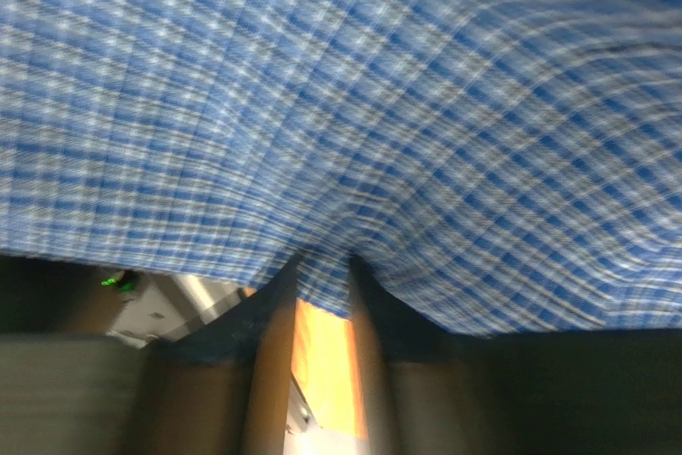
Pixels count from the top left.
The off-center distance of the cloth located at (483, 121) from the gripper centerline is 3.3 centimeters right.
